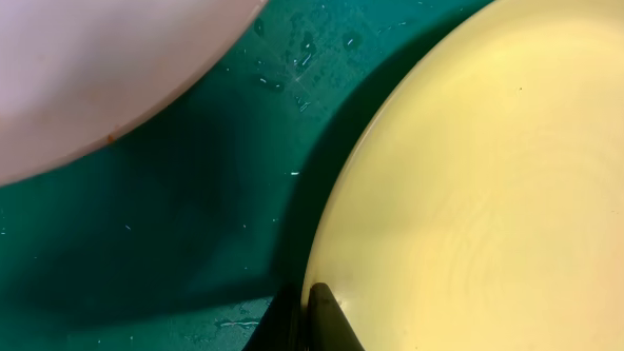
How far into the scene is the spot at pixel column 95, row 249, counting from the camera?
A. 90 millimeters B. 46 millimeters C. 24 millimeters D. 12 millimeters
A

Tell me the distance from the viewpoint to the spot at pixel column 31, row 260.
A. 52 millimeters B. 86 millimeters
B

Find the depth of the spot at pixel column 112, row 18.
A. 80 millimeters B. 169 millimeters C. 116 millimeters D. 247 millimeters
A

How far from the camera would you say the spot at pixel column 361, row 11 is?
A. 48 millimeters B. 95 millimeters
B

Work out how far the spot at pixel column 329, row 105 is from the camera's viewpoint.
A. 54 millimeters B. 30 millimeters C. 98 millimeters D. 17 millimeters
C

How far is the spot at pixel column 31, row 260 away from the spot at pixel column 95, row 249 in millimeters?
16 millimeters

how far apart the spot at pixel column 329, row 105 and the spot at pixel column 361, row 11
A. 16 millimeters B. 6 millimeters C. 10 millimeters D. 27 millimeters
D

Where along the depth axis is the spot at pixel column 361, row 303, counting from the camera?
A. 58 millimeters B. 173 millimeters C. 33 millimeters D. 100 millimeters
D

